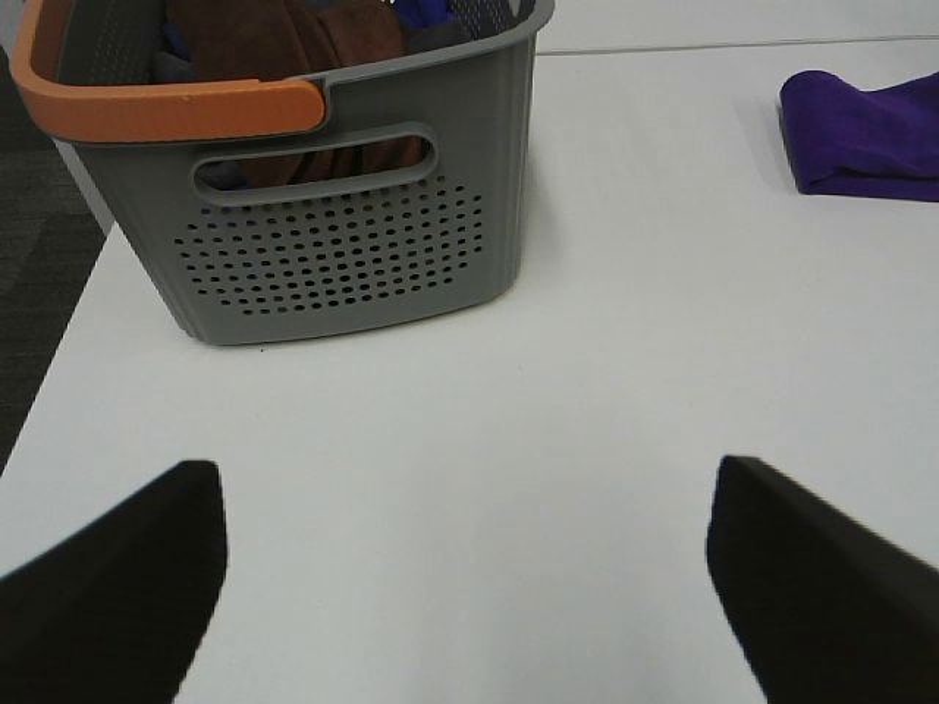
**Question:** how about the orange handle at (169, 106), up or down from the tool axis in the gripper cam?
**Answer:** up

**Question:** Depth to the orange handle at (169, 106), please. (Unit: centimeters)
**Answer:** 30 centimeters

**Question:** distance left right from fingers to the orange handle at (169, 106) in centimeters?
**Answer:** 12 centimeters to the left

